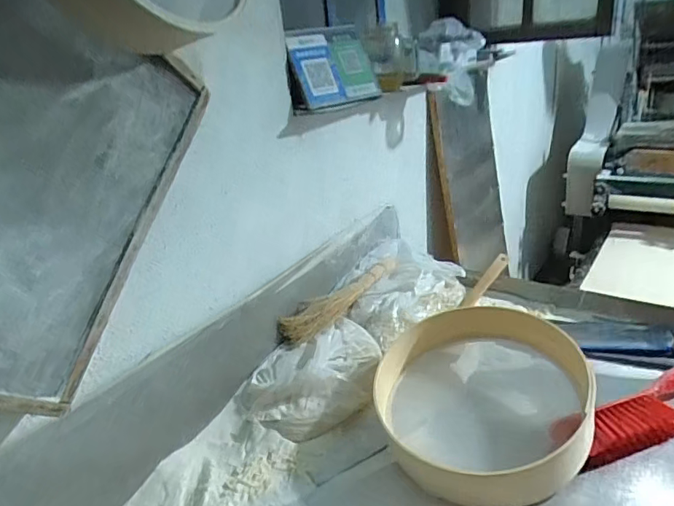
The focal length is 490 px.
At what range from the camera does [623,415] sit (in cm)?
65.2

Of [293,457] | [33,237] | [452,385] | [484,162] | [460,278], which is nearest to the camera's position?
[33,237]

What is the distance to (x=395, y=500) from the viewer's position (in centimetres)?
64.0

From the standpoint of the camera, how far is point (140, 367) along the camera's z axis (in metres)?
0.646

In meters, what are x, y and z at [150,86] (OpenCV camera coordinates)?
(-0.209, -0.187, 0.548)

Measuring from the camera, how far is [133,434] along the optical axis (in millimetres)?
666

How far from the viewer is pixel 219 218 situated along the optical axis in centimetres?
72.8

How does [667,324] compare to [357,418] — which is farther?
[667,324]

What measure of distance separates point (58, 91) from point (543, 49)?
1.560 metres

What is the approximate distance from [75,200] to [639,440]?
2.424 feet

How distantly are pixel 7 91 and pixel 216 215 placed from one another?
321 mm

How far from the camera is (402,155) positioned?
3.818 feet

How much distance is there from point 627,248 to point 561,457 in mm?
1307

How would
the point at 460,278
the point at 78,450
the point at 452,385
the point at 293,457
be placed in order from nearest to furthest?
1. the point at 78,450
2. the point at 293,457
3. the point at 452,385
4. the point at 460,278

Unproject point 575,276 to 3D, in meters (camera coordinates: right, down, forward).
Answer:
(0.827, 0.082, 1.687)

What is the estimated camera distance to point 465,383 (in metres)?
0.806

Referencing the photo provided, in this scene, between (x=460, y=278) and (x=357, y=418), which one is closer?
(x=357, y=418)

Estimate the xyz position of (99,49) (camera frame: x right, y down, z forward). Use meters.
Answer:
(-0.240, -0.205, 0.492)

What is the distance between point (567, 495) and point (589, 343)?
322 millimetres

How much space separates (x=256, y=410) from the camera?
2.457 ft

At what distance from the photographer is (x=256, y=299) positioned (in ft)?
2.522

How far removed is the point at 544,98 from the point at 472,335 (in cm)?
135.3

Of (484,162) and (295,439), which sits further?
(484,162)
